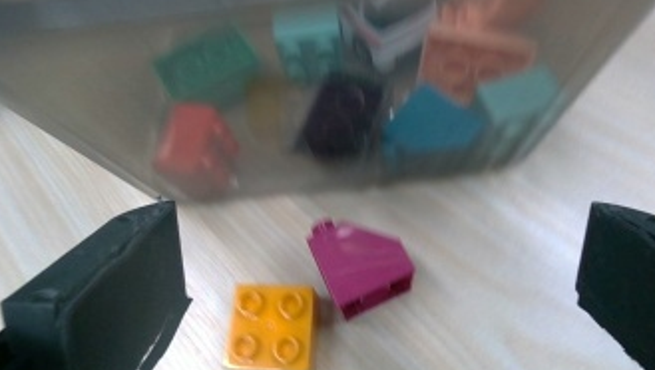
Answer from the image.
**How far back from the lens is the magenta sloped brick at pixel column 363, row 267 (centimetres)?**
15.6 centimeters

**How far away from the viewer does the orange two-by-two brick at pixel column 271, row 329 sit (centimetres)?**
16.2 centimeters

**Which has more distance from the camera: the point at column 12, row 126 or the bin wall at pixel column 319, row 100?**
the point at column 12, row 126

